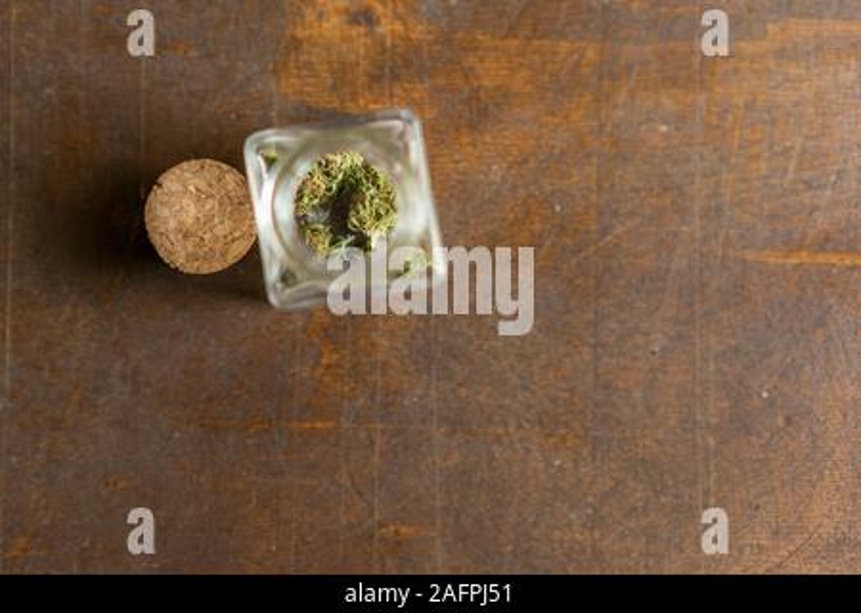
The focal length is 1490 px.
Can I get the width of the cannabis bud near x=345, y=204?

About 3.7 cm, judging by the image.

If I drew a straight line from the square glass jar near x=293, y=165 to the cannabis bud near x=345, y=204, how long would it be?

2.3 cm or so.

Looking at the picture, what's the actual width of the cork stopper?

It's about 4.3 cm across.

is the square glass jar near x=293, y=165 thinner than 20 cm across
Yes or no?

Yes.

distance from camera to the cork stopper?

Estimated at 56.4 cm.

